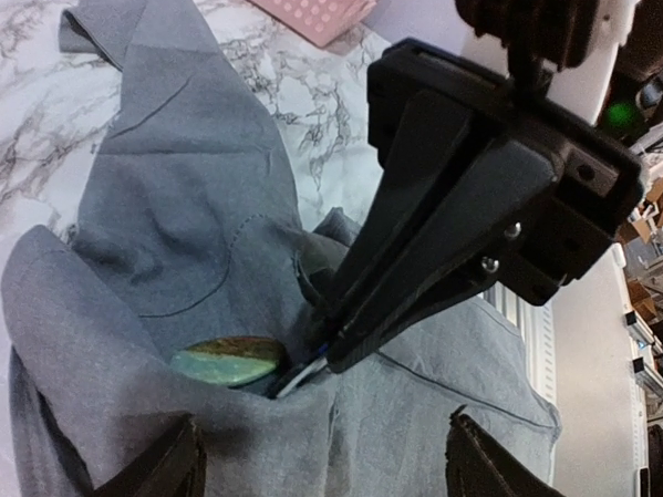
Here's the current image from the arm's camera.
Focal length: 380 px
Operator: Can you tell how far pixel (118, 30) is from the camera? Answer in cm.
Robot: ~23.6 cm
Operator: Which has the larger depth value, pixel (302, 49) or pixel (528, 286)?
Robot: pixel (302, 49)
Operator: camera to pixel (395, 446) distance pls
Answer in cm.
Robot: ~22.4 cm
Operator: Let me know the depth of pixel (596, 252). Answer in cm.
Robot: ~10.4 cm
